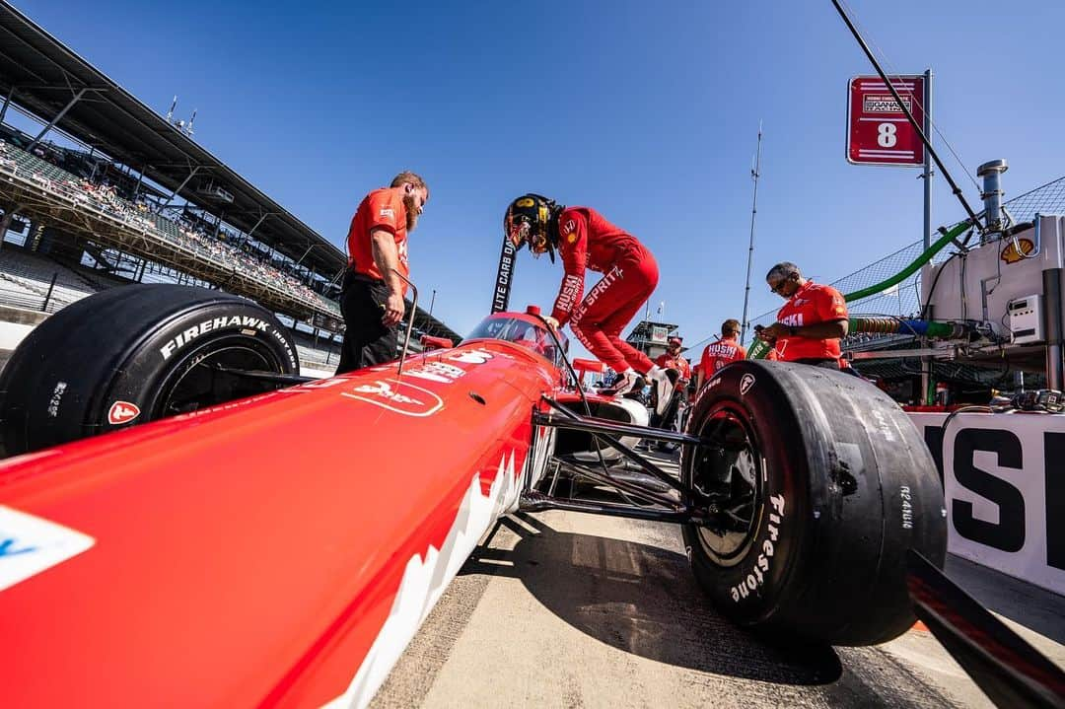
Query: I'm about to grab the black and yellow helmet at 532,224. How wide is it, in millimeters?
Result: Close to 281 mm.
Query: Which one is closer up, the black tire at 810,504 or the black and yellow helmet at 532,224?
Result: The black tire is closest.
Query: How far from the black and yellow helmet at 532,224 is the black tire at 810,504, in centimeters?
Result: It comes to 180.2 cm.
